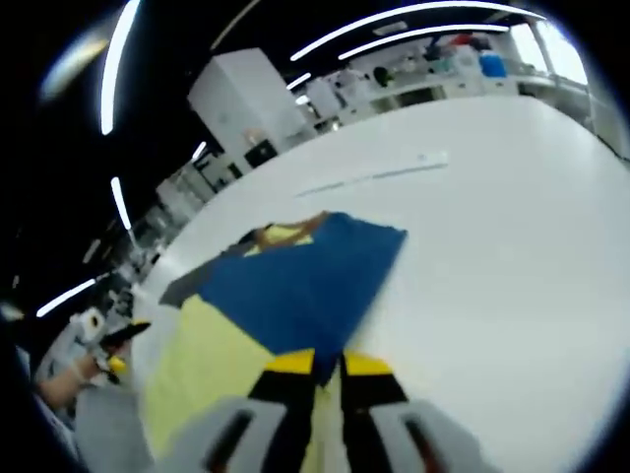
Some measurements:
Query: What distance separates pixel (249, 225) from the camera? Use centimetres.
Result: 44.6
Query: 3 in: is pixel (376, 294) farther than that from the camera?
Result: yes
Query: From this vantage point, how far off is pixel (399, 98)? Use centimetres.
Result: 215.1
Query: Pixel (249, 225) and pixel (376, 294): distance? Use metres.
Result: 0.373
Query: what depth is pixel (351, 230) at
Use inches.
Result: 8.9
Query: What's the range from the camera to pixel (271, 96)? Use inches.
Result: 89.3
